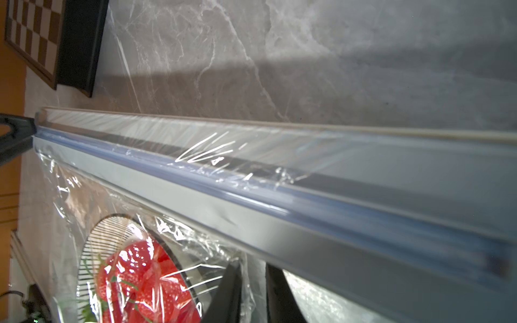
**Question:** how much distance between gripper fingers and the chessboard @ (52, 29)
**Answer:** around 36.8 centimetres

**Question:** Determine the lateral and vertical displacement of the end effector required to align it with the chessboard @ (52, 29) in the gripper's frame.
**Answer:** left 26.8 centimetres and up 12.3 centimetres

